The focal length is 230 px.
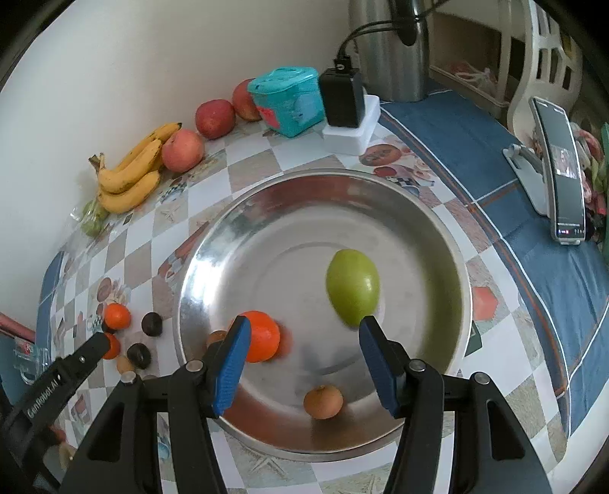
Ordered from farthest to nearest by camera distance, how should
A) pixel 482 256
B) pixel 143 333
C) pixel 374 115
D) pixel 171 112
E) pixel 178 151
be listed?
pixel 171 112 > pixel 178 151 > pixel 374 115 > pixel 143 333 > pixel 482 256

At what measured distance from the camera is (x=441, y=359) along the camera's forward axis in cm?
12.3

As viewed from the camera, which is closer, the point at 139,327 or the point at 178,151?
the point at 139,327

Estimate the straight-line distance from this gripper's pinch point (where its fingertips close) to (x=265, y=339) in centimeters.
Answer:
4.1

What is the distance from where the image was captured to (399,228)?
0.18 metres

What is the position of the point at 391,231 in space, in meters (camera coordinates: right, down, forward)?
(0.076, -0.025, 0.189)

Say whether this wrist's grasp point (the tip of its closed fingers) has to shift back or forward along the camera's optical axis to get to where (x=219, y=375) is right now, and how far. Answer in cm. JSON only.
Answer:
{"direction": "back", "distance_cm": 5.7}

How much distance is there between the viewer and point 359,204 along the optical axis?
20.2 cm

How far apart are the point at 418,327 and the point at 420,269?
0.05m

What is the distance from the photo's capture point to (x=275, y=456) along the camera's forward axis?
0.11 m

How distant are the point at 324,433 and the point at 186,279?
0.17 m

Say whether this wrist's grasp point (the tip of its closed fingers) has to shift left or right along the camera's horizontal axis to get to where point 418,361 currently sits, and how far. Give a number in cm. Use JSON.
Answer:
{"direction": "right", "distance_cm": 4.1}

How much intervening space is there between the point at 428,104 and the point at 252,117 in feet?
0.95

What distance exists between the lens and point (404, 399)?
0.06m

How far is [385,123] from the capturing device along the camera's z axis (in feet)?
0.87

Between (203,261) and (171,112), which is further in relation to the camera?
(171,112)

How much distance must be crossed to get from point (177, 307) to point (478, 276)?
260mm

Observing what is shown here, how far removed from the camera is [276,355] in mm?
175

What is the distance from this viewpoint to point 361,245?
197 mm

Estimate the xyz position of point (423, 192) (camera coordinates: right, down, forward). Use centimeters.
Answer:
(12.0, -6.9, 20.4)

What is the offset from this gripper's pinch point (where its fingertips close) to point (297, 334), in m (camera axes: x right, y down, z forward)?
(-0.006, 0.022, 0.049)

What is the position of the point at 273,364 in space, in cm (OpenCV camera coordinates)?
(-2.4, 8.2, 17.2)

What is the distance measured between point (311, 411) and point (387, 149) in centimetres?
27.4

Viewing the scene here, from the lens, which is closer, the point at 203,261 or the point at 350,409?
the point at 350,409

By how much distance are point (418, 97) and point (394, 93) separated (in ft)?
0.14

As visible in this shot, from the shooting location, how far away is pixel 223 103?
0.31m

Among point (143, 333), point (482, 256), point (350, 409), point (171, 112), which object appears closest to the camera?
point (350, 409)
